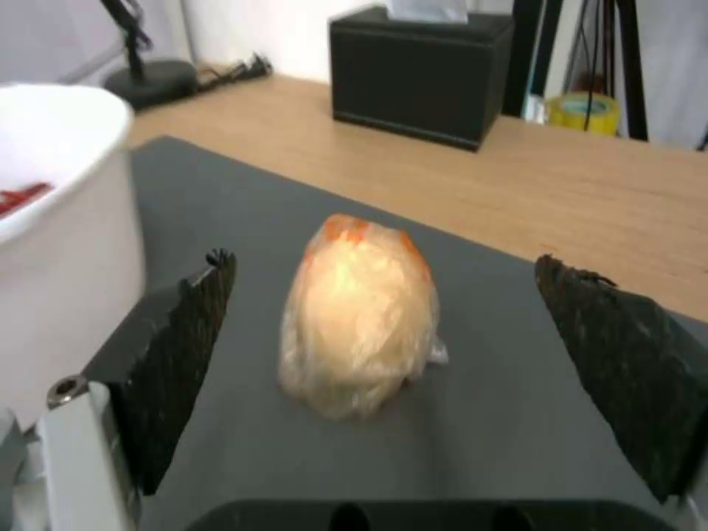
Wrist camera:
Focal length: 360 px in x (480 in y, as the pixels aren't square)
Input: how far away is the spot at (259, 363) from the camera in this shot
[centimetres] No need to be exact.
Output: ~23cm.
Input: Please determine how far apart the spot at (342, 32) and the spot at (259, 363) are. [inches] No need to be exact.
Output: ~13in.
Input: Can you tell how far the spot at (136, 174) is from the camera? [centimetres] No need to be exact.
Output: ~41cm.
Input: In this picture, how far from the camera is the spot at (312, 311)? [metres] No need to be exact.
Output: ~0.19m.
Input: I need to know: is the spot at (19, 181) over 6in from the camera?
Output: Yes.
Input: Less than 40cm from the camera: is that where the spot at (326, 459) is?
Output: Yes.
